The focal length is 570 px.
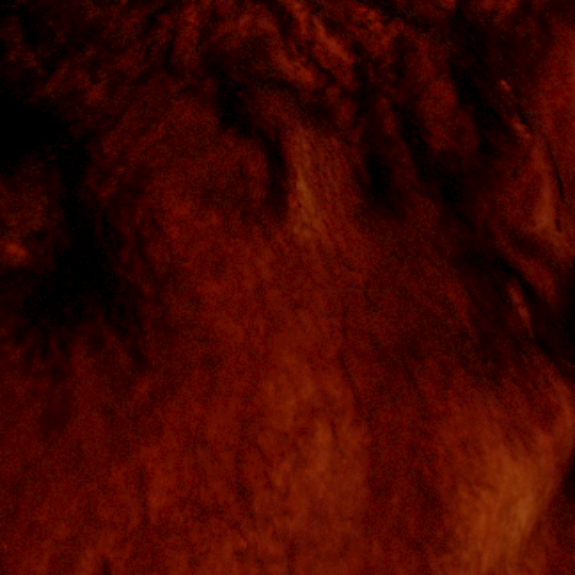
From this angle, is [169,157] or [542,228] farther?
[542,228]

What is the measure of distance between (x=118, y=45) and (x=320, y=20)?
1.47 meters

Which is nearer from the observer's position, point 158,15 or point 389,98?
point 389,98

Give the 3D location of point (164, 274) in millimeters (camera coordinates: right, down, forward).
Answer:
(-499, -61, 2259)

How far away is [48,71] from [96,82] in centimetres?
51

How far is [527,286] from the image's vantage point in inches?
133

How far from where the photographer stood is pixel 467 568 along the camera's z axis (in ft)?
8.08

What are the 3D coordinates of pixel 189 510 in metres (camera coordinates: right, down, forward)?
(-0.33, 0.70, 1.99)

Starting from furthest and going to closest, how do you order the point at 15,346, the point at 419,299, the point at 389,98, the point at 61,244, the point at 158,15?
the point at 158,15 → the point at 389,98 → the point at 419,299 → the point at 61,244 → the point at 15,346

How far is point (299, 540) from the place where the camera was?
2.13 meters

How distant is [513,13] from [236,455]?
3.72 metres

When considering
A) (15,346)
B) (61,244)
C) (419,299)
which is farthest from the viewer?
(419,299)

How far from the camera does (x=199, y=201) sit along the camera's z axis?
8.08 ft

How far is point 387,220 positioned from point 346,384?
3.72 feet

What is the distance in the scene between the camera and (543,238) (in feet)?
11.7

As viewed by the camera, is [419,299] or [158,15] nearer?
[419,299]

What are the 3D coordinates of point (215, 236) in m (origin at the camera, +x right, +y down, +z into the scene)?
(-0.31, -0.22, 2.40)

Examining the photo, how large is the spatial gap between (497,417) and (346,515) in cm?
92

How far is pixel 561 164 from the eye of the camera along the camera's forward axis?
394 cm

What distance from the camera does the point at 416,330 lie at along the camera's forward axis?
277cm

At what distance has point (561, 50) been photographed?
4.09 m

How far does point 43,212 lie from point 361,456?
5.44ft

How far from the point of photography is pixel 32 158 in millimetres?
2791
